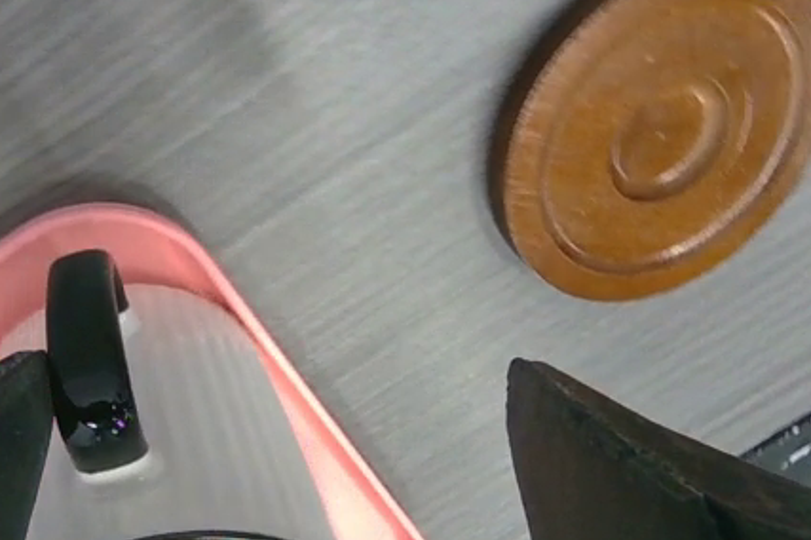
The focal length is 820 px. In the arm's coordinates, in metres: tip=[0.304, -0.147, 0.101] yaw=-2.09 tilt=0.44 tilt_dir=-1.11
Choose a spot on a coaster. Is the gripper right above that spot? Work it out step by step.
Coaster: at (678, 101)
Spot straight below the gripper: (199, 185)
Offset right in the image ≈ 0.142 m
Offset up in the image ≈ 0.014 m
Image right, in the arm's axes = (cos(yaw), sin(yaw)) = (cos(-2.09), sin(-2.09)) = (-0.496, -0.868)
Image up, in the arm's axes = (-sin(yaw), cos(yaw)) = (0.868, -0.496)
Move = offset right · image right + offset up · image up = 0.142 · (-0.496, -0.868) + 0.014 · (0.868, -0.496) = (-0.058, -0.130) m
Target = tip + move = (0.304, -0.147) + (-0.058, -0.130) = (0.246, -0.277) m
Distance to move = √((-0.058)² + (-0.130)²) = 0.142 m
Lined up (within 0.02 m)? 0.142 ≥ 0.02, so no
